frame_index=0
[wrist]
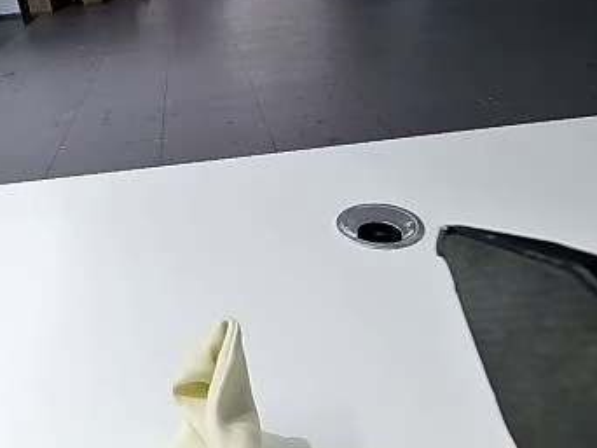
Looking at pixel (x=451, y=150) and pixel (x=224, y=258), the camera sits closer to pixel (x=224, y=258).
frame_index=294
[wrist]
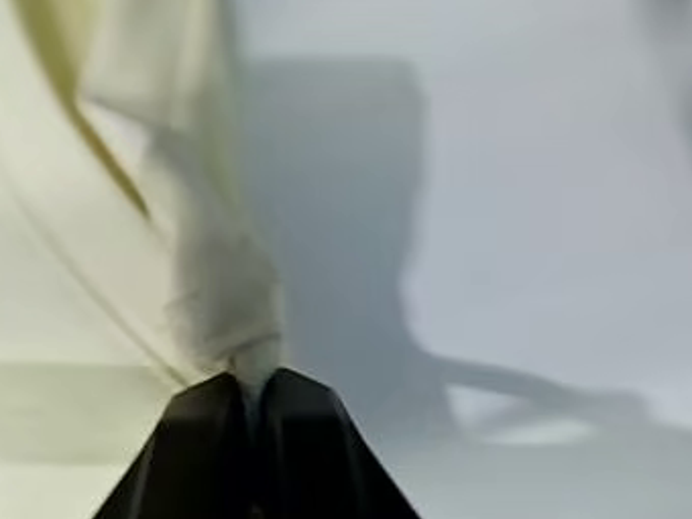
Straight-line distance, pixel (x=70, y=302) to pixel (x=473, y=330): 81 mm.
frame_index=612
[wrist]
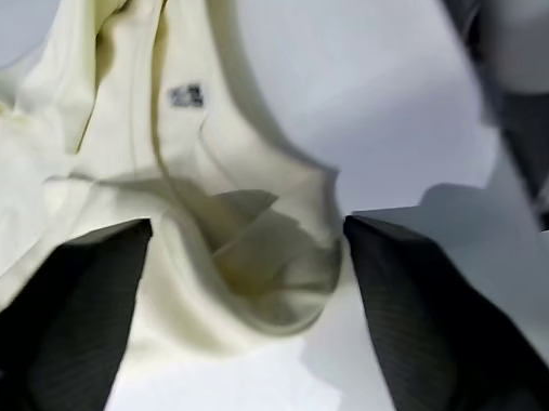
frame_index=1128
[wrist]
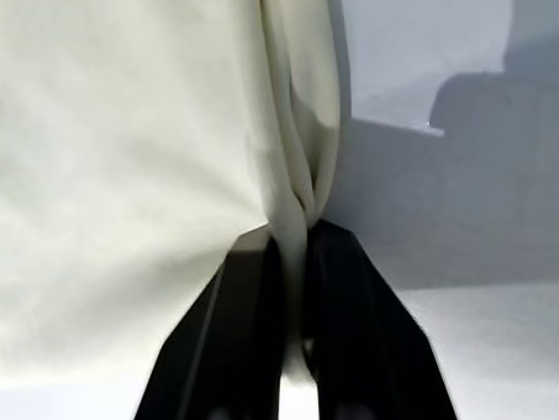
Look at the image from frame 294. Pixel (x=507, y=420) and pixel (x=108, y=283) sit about 84 mm from each other.
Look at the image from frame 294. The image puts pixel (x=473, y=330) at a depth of 134 mm.
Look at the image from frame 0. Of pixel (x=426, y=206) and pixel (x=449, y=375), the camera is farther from pixel (x=426, y=206).
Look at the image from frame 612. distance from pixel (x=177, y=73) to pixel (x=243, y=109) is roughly 41 mm
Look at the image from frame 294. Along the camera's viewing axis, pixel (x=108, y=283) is 108 mm out.
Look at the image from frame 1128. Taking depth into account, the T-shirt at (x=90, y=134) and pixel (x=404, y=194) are 102 mm apart.
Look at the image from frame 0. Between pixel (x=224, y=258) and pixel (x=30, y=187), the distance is 262 mm.
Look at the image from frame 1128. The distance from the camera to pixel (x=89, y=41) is 122 mm.
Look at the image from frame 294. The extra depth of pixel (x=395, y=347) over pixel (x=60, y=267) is 21 mm.
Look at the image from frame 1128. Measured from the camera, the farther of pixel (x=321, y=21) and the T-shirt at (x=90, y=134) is the T-shirt at (x=90, y=134).
